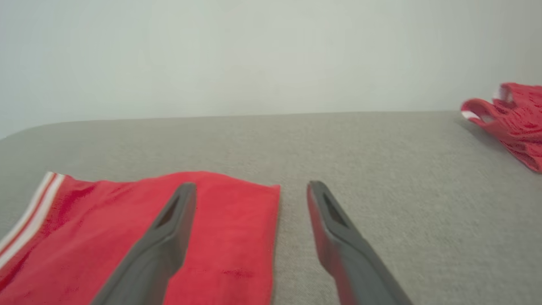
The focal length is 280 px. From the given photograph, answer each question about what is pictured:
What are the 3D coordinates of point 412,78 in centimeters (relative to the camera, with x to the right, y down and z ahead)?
(27.1, -14.2, 56.2)

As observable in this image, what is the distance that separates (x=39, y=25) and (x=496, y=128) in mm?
876

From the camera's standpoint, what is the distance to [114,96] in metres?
0.68

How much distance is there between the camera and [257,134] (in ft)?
1.27

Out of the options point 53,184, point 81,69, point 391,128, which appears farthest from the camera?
point 81,69

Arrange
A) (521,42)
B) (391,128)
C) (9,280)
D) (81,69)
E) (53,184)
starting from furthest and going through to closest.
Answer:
(81,69) > (521,42) > (391,128) > (53,184) > (9,280)

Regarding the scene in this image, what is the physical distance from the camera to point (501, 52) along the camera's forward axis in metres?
0.52

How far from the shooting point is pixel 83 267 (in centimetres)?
16.4

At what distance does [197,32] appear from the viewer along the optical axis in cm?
58.9

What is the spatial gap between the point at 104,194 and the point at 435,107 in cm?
59.7

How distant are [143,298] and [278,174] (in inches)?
9.04

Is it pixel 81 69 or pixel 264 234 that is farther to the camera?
pixel 81 69

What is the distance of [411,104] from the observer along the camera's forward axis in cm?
58.1

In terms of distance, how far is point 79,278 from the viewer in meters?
0.16

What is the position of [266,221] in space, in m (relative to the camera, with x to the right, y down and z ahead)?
(-0.004, 0.052, 0.202)

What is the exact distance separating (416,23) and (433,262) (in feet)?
1.57

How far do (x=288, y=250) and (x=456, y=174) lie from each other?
0.18 m

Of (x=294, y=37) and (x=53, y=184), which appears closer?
(x=53, y=184)

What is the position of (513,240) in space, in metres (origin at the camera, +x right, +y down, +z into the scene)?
(0.173, 0.062, 0.193)

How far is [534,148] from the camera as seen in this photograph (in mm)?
263

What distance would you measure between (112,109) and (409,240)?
72.2cm

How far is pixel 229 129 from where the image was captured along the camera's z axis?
0.41 meters
